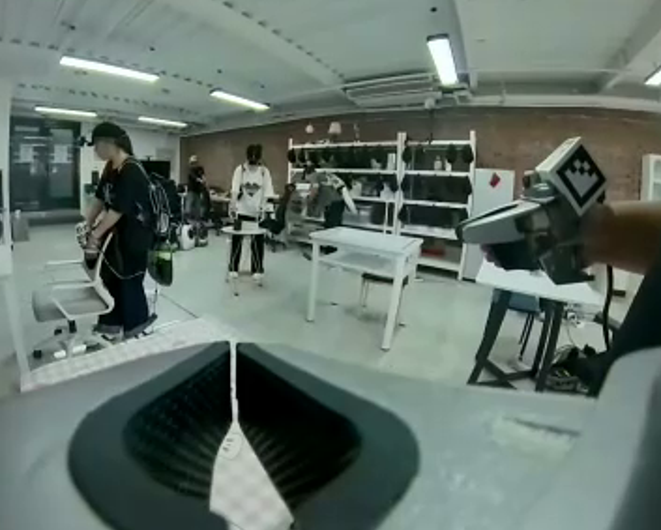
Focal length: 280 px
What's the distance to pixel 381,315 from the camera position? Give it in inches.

111.0 in.

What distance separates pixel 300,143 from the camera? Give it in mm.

About 4511 mm from the camera.

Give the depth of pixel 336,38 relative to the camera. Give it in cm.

I'd say 251.4 cm.

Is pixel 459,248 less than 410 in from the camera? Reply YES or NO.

YES

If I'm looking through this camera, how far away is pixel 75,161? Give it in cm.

I'd say 317.4 cm.

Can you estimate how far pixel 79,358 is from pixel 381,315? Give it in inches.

About 97.4 in, straight-line.

